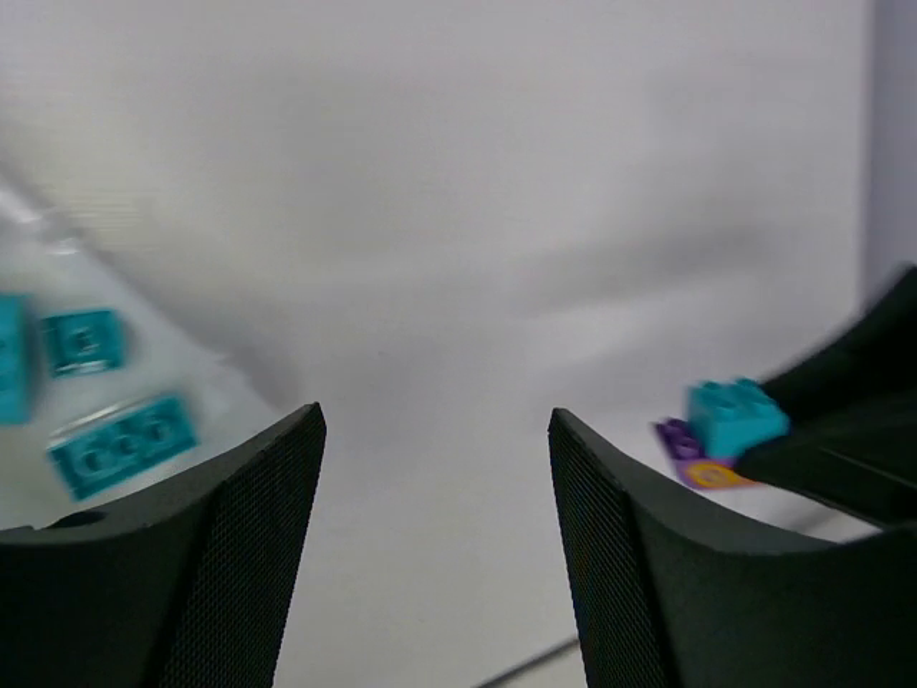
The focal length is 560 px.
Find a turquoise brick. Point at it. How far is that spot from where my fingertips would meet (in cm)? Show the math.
Where the fingertips would meet: pixel (434, 414), depth ≈ 14.9 cm
Turquoise brick: pixel (734, 416), depth ≈ 24.1 cm
Forward = object depth − fingertip depth = 24.1 − 14.9 = 9.2 cm
Right of the fingertips ≈ 12.6 cm
Down from the fingertips ≈ 1.2 cm
Total distance = √(forward² + right² + down²) = √(9.2² + 12.6² + 1.2²) = 15.6 cm
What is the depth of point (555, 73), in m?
0.412
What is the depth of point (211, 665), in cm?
8.4
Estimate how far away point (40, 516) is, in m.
0.280
